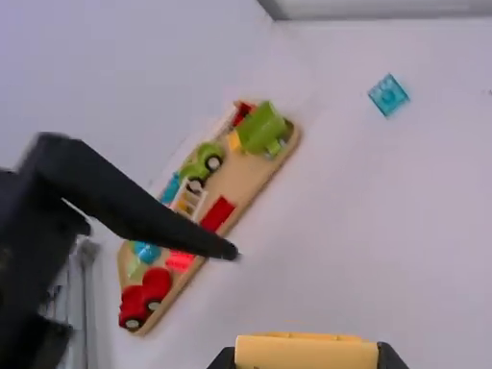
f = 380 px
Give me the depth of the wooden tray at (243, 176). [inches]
21.9 inches from the camera.

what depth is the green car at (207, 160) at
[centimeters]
The green car at (207, 160) sits about 62.3 centimeters away.

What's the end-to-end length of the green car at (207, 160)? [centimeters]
Maybe 8.4 centimeters.

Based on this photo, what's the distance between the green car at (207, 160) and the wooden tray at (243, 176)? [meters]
Around 0.103 meters.

